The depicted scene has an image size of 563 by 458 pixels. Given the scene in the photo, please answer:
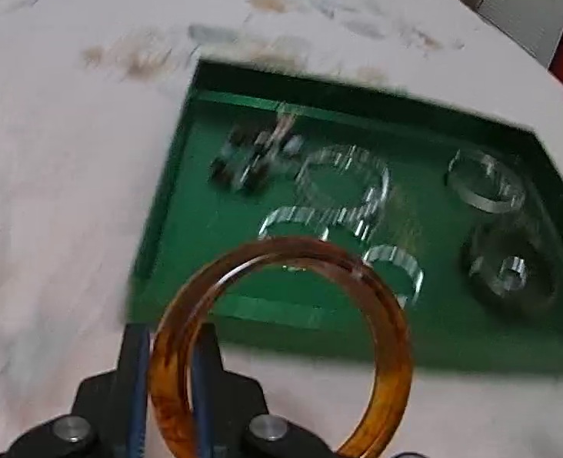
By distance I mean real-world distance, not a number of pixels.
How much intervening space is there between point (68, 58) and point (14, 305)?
0.838 feet

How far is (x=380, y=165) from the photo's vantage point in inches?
13.32

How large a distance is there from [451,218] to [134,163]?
0.709ft

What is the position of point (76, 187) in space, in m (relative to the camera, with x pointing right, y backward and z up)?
(-0.119, -0.257, 0.024)

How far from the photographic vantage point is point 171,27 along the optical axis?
1.430ft

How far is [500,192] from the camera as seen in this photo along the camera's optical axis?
1.121ft

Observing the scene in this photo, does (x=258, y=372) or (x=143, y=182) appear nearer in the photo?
(x=258, y=372)

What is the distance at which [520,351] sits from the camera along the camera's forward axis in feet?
0.724

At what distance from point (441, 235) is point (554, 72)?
4.493 ft

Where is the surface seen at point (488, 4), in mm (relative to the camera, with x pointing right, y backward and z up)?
(793, -1459, 775)

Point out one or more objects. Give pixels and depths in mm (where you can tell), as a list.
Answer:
- amber bangle [384, 371]
- green tray [554, 348]: 221 mm

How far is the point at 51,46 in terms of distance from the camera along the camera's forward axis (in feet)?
1.216

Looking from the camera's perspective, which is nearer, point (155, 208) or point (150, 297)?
point (150, 297)

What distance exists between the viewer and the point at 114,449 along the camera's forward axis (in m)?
0.073

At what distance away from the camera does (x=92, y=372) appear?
0.185 m

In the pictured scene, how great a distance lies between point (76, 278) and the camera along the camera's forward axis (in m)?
0.215

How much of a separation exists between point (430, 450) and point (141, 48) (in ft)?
1.257

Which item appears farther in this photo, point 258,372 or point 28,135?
point 28,135
